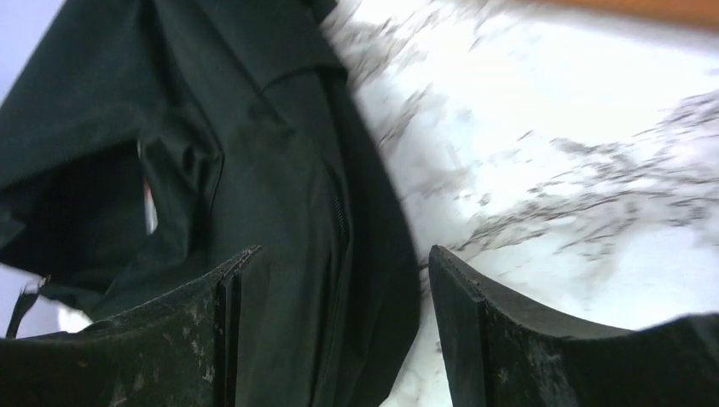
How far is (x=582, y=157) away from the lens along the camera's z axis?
202 millimetres

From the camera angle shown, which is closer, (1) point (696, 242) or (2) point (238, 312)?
(2) point (238, 312)

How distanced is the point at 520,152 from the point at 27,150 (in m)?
0.298

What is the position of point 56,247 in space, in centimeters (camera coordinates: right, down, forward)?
(-22.3, 3.2, 26.9)

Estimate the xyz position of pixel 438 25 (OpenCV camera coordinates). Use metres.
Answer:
(0.053, -0.119, 0.246)

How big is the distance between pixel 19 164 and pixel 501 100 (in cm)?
29.5

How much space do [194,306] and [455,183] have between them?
191mm

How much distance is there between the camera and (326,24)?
11.72 inches

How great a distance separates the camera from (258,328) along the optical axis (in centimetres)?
13.2

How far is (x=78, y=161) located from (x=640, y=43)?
0.330 metres

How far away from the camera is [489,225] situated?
231mm

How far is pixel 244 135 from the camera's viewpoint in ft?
0.726

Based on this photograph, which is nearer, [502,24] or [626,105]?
[626,105]

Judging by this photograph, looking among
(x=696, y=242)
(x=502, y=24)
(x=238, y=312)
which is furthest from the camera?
(x=502, y=24)

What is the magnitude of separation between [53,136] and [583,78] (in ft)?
1.031

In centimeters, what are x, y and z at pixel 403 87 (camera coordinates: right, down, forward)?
(3.1, -8.2, 26.2)

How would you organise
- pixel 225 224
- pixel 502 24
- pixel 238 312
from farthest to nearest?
pixel 225 224
pixel 502 24
pixel 238 312

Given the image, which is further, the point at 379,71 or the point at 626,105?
the point at 379,71

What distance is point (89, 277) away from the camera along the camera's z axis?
0.935 feet

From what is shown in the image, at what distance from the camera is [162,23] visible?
0.248m

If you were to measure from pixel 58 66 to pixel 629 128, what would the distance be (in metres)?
0.343

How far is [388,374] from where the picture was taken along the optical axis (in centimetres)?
24.8

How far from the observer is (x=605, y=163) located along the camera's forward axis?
7.74 inches
